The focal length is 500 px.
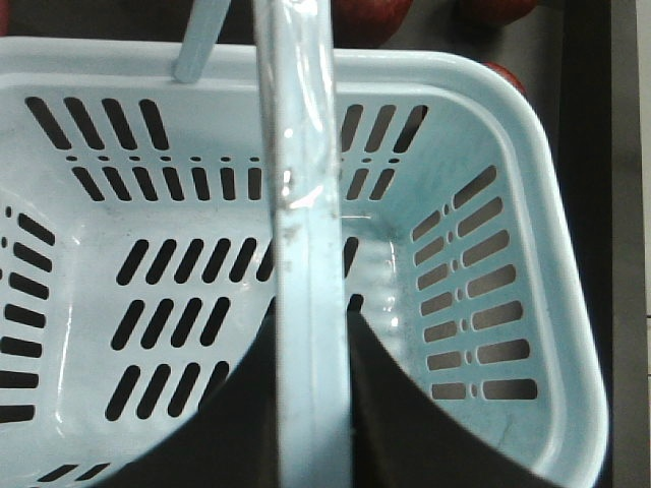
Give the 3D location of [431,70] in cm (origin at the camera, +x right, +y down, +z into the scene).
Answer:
(5.4, -6.8, 22.5)

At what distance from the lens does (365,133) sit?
10.19 inches

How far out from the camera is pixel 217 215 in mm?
340

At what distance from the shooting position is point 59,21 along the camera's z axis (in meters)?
0.44

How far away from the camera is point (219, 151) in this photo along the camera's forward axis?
0.880 ft

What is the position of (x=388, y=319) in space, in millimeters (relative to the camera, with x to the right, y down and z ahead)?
(51, 65, 336)

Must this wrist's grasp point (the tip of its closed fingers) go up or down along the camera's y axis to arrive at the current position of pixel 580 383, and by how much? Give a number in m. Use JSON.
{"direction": "down", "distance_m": 0.034}

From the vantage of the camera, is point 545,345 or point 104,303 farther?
point 104,303

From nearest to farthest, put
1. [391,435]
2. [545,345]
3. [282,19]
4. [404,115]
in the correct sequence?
[391,435] → [282,19] → [545,345] → [404,115]

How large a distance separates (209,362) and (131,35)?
0.976 ft

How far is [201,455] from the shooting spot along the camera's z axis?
0.06 m

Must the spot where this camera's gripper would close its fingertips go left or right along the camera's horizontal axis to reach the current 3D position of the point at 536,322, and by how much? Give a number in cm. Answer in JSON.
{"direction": "right", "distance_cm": 9.4}

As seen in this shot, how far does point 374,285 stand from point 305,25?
267 mm

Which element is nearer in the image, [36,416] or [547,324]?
[547,324]

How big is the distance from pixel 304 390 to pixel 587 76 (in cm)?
44.7

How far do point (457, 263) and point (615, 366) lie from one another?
5.08 inches

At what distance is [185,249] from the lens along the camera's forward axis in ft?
1.11

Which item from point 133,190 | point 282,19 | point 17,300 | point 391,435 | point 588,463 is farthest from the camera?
point 133,190

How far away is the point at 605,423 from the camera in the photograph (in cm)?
19.0

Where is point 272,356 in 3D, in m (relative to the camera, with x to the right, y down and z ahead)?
(-0.007, 0.025, 0.092)

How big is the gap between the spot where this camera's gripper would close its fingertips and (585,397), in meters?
0.14

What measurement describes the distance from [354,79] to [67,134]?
0.475ft

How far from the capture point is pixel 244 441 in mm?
67

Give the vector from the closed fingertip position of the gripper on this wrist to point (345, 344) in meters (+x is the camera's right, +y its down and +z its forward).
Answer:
(0.005, -0.010, -0.036)

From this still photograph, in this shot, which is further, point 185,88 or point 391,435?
point 185,88

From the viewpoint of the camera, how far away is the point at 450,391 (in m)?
0.29

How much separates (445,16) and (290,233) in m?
0.47
